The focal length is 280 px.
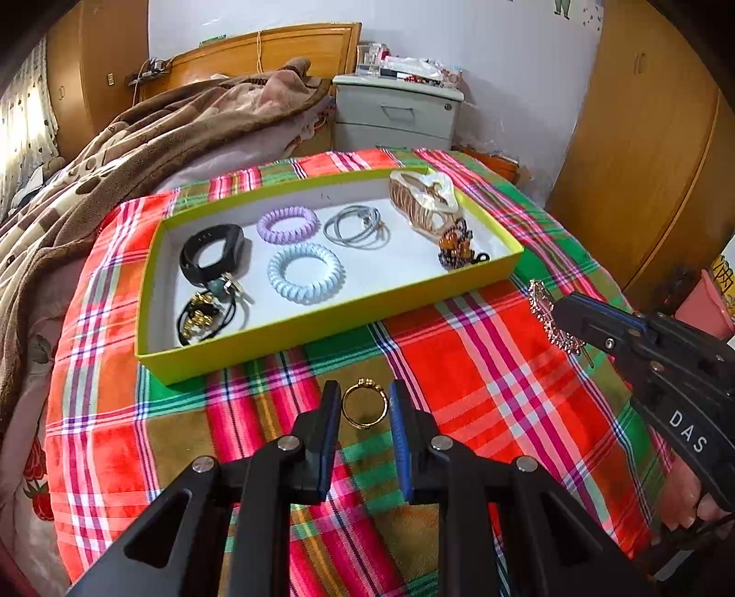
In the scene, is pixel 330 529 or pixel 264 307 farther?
pixel 264 307

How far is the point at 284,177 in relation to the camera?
0.292 metres

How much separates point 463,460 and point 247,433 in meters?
0.113

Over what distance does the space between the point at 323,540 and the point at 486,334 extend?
0.538ft

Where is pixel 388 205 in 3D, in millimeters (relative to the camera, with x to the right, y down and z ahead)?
(25, -111, 271)

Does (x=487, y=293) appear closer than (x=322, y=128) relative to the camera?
Yes

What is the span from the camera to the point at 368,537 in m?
0.106

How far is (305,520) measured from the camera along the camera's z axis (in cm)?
10.9

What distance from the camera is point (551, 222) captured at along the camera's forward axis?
11.70 inches

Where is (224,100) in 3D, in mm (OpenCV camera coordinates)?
(-497, -768, 698)

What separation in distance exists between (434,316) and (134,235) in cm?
30.9

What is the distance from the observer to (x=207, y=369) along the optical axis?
0.488 feet

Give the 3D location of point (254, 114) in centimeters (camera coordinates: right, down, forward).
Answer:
(-26.2, -48.2, 51.4)

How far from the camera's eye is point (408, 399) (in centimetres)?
10.2

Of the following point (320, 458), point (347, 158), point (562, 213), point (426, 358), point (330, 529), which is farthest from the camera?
point (562, 213)

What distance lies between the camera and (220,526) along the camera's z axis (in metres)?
0.053

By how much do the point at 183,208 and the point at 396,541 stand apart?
34.9 centimetres

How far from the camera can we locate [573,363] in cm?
17.5

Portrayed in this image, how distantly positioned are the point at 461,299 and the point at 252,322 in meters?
0.150

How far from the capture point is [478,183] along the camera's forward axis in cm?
32.8

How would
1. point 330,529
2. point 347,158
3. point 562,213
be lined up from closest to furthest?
1. point 330,529
2. point 347,158
3. point 562,213

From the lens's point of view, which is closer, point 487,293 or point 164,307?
point 164,307

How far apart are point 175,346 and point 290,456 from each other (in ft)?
0.446
